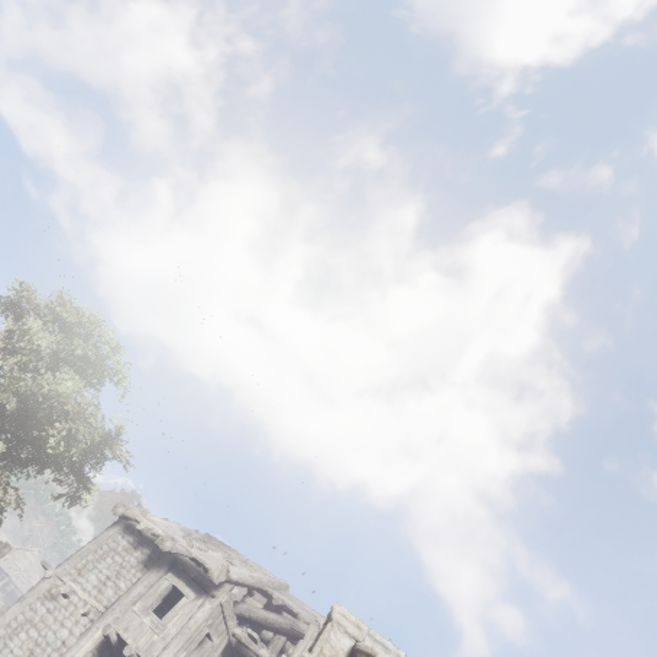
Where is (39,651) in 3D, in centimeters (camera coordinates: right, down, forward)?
(-850, 950, 1295)

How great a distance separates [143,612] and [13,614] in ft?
13.2

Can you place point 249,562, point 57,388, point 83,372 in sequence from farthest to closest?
point 249,562
point 83,372
point 57,388

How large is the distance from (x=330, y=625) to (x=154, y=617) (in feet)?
29.8

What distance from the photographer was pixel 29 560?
56.5m

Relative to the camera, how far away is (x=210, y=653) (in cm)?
1524

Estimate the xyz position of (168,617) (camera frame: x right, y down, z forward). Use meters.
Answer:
(-5.07, 9.06, 14.12)

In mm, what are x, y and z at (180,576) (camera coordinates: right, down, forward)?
(-5103, 8452, 15349)

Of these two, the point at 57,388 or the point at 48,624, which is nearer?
the point at 48,624

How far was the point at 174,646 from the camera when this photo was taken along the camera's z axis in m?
13.4

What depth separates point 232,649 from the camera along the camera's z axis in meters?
16.5

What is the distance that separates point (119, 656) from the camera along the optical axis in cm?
1416

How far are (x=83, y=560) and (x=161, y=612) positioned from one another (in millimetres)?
6396

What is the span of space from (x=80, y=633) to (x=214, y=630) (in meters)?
4.11

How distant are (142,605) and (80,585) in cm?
232

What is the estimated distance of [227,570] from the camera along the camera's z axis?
14.8 metres

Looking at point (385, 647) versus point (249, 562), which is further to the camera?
point (249, 562)

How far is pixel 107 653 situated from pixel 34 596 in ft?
9.78

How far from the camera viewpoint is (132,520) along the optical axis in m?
16.9

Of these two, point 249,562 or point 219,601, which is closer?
point 219,601

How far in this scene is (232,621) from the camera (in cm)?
1588

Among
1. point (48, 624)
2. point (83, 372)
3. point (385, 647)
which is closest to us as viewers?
point (385, 647)

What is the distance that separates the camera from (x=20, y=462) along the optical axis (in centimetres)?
1934
